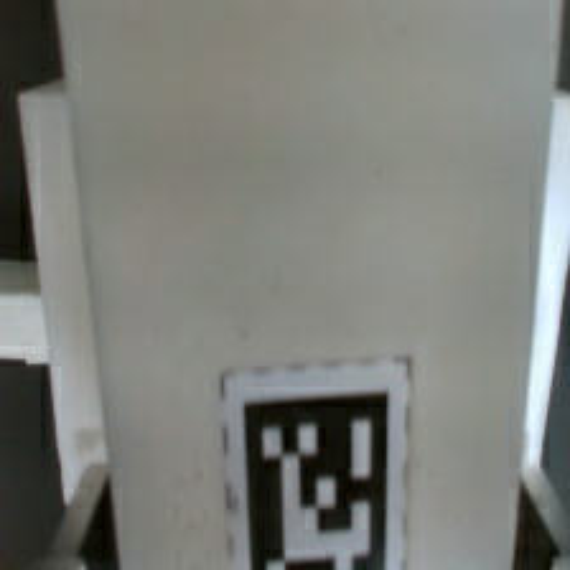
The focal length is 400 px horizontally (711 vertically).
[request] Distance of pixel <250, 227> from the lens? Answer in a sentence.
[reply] The depth of pixel <250, 227> is 7.5 centimetres.
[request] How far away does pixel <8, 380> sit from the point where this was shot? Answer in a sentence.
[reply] In camera coordinates, pixel <8, 380> has a depth of 23.4 centimetres.
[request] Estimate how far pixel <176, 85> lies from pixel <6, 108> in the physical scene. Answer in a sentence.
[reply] Measured in 3D, the distance from pixel <6, 108> to pixel <176, 85> is 19.4 centimetres.
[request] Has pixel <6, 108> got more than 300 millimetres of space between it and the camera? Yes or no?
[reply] no
